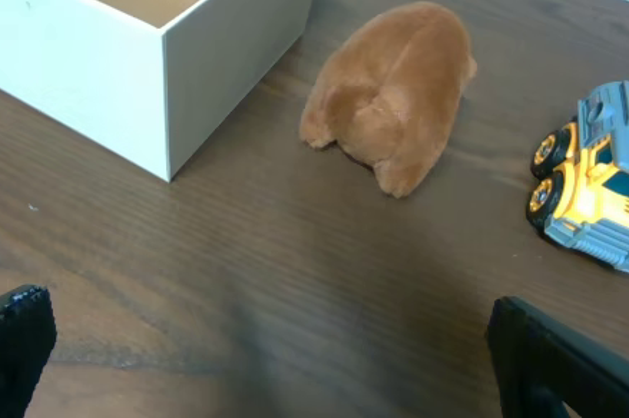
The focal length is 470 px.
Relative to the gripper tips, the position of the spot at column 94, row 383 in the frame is lower.
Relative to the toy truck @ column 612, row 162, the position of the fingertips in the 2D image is lower.
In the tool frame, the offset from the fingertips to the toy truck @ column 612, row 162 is 7.0 inches right, 1.2 inches down and 5.7 inches forward.
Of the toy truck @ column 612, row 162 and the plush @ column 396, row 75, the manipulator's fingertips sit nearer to the plush.
